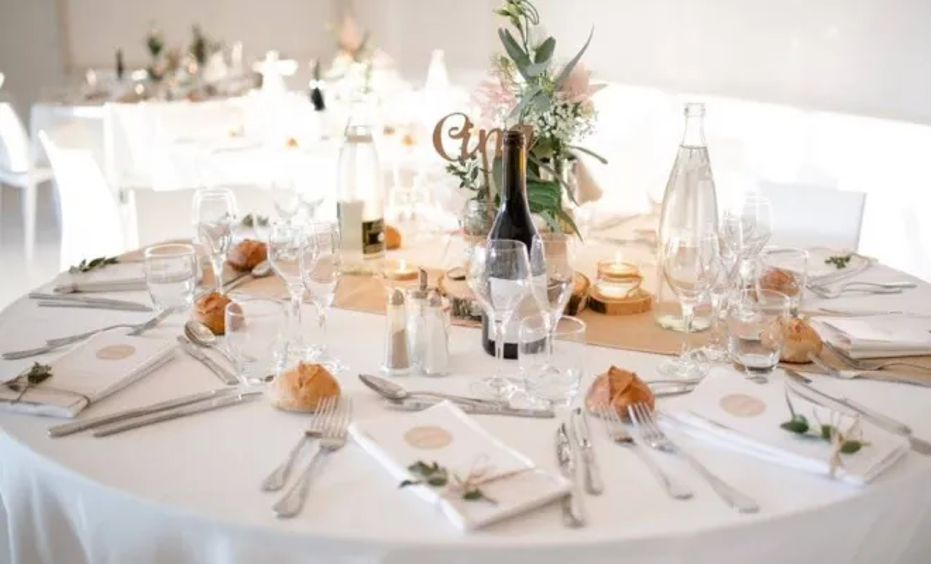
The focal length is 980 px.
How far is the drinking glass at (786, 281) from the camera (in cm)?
191.2
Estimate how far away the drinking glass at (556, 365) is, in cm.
152.6
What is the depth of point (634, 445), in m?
1.37
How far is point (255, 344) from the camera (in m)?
1.56
